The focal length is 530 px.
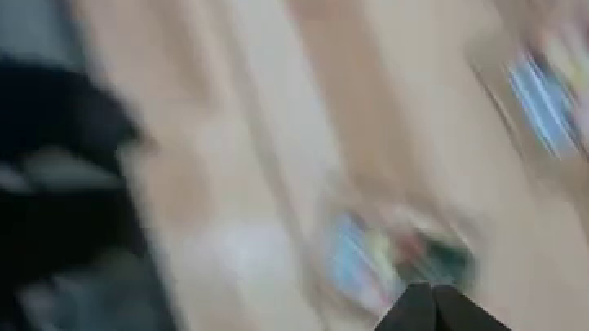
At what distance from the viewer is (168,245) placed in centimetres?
32.6

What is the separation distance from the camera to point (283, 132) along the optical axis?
0.272 meters

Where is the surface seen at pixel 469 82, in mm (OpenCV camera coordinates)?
(72, -34, 213)

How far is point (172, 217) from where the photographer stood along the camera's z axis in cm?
32.3

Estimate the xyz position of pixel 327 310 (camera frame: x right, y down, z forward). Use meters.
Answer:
(0.017, 0.072, 0.261)

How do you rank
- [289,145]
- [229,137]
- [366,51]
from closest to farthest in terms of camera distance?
[366,51]
[289,145]
[229,137]

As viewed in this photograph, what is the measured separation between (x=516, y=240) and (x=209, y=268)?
17.4cm

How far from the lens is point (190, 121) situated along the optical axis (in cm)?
30.9

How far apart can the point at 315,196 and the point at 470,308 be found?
0.580 ft

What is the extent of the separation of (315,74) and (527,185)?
0.113 meters

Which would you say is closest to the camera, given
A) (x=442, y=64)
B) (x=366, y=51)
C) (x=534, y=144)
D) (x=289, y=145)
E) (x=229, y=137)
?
(x=534, y=144)

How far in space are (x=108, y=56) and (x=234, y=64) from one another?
10.0 centimetres

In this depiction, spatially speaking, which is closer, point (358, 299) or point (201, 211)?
point (358, 299)

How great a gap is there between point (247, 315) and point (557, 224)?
17.3cm

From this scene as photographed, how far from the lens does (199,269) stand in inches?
12.29

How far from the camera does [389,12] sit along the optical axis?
9.22 inches

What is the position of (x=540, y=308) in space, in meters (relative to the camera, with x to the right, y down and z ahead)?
(0.099, 0.057, 0.198)

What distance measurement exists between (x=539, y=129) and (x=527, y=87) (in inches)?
0.67

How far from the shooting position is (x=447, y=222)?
0.221 metres

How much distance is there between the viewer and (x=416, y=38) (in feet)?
0.744

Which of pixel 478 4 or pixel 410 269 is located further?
pixel 410 269

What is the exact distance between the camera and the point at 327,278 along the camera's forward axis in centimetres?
26.0

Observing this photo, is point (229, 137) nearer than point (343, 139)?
No
